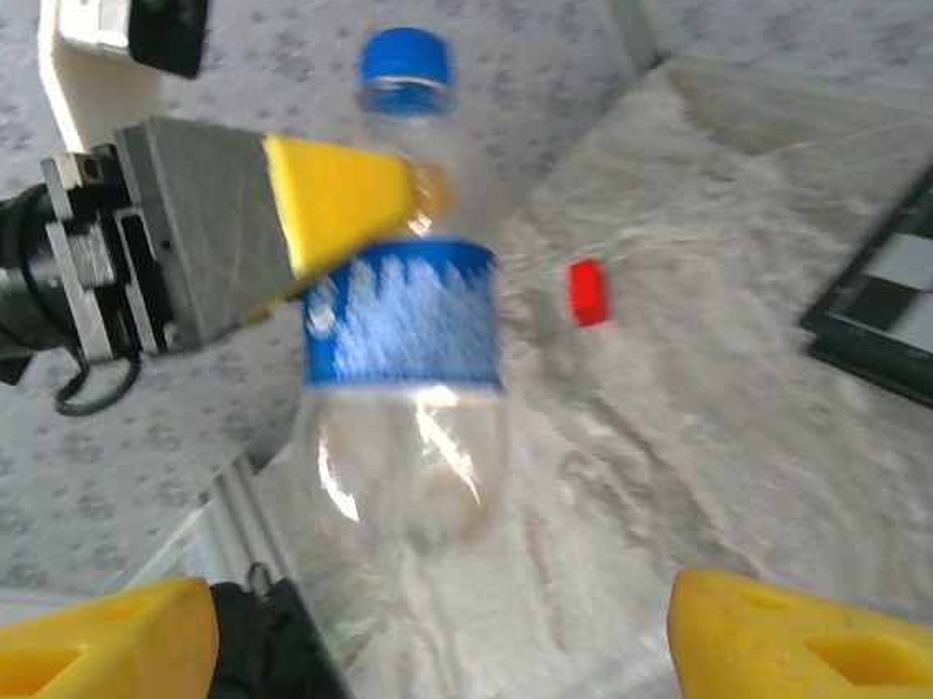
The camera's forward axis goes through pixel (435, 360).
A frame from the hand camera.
Describe the blue label's position with the gripper's fingertips as the reference point: three values x, y, z in metres, camera axes x right, y down, z forward. (-0.009, -0.048, 0.081)
